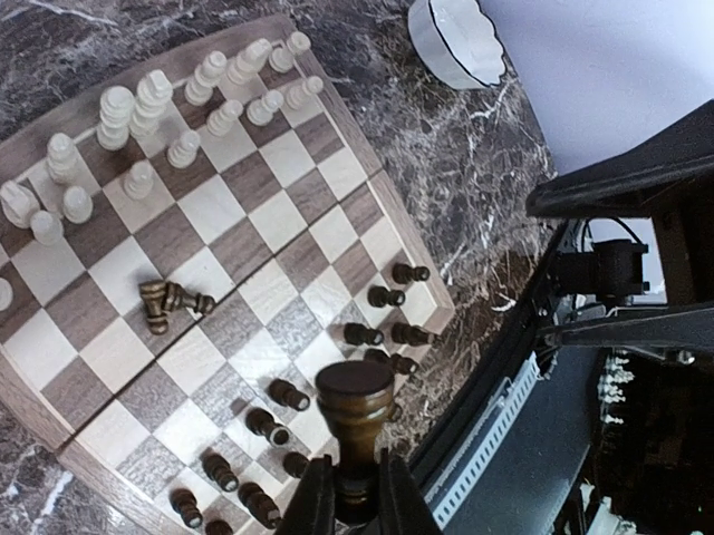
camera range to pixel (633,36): 15.4 in
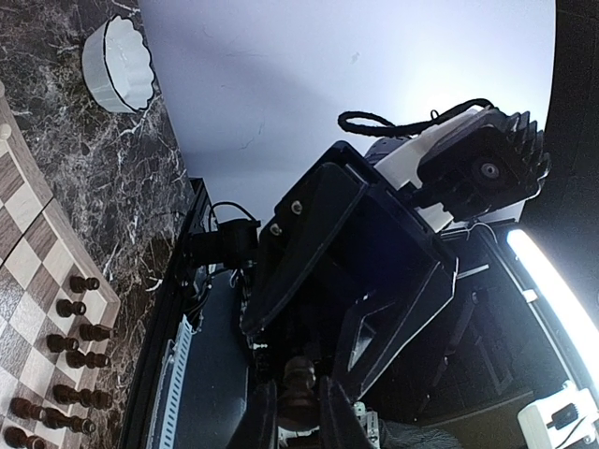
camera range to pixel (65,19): 10.1 in
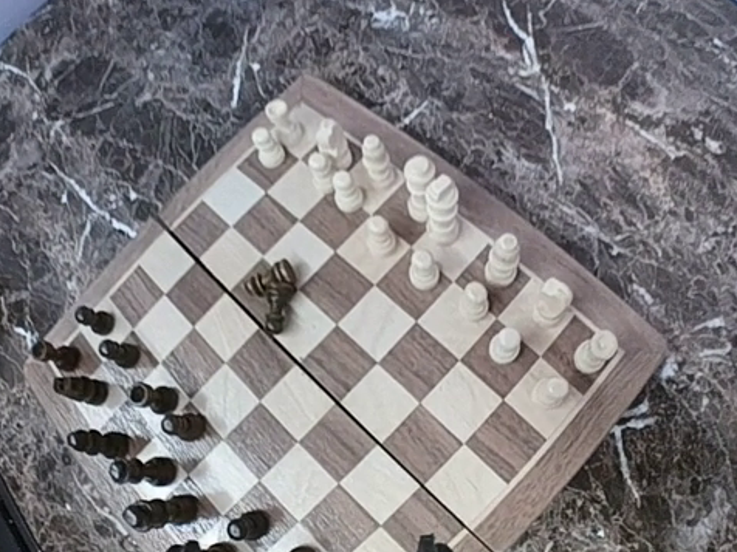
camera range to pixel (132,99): 15.9 in
